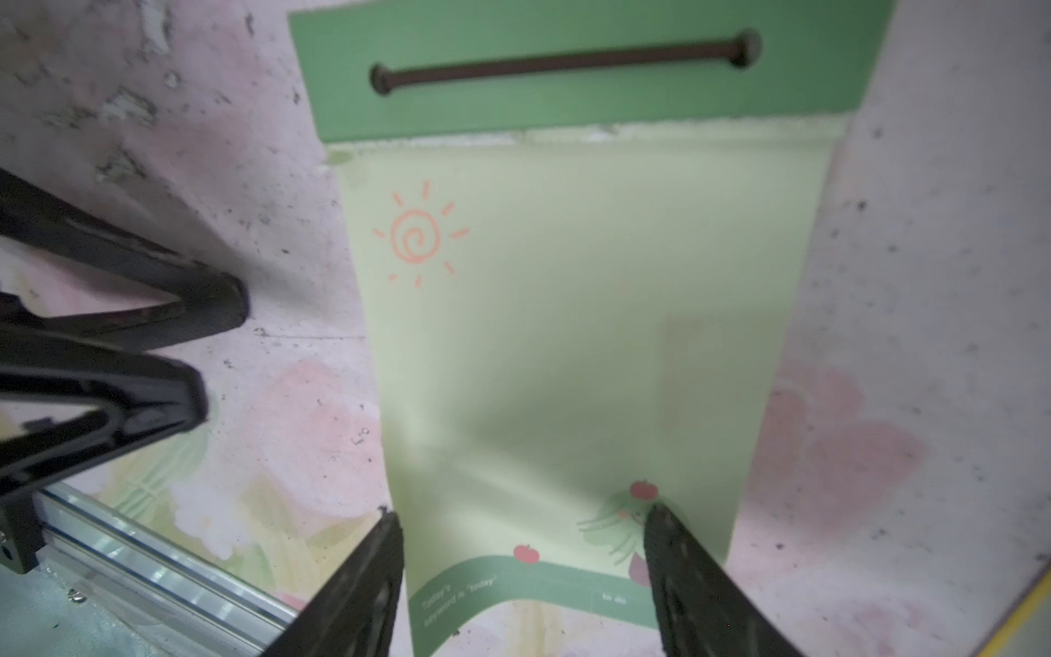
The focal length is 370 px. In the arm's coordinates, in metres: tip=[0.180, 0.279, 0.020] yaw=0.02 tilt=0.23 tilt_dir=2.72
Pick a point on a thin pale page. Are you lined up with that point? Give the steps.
Thin pale page: pixel (578, 268)
Where the gripper would land: (528, 509)
Gap right in the image ≈ 0.010 m
Gap up in the image ≈ 0.064 m
Image right, in the arm's axes = (cos(yaw), sin(yaw)) = (cos(0.02), sin(0.02)) = (1.000, 0.020)
Image up, in the arm's axes = (-sin(yaw), cos(yaw)) = (-0.020, 1.000)
Move = gap right × image right + gap up × image up = 0.010 × (1.000, 0.020) + 0.064 × (-0.020, 1.000) = (0.009, 0.064) m
New position = tip + move = (0.180, 0.279) + (0.009, 0.064) = (0.189, 0.343) m
Distance to move = √(0.009² + 0.064²) = 0.065 m
Lined up (within 0.02 m)? 0.065 ≥ 0.02, so no
